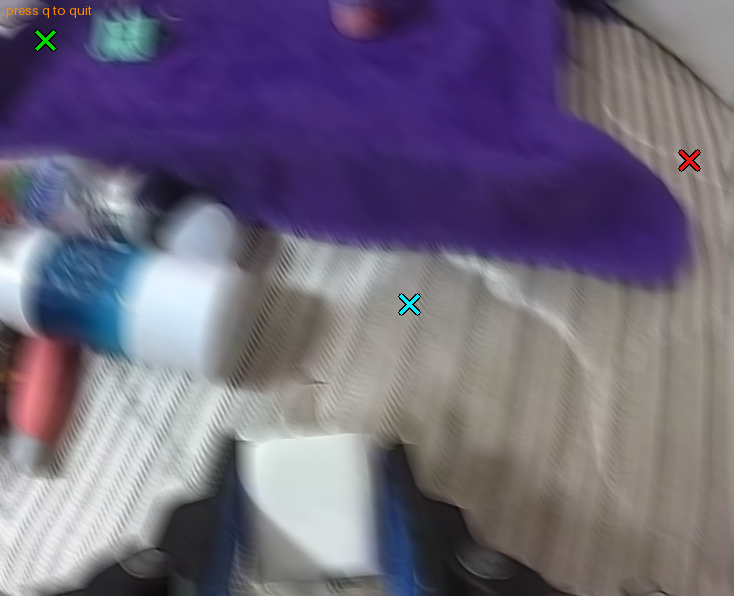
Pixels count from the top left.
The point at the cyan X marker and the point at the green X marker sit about 31 cm from each other.
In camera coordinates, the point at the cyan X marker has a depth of 17 cm.
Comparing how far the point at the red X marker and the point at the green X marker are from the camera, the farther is the point at the green X marker.
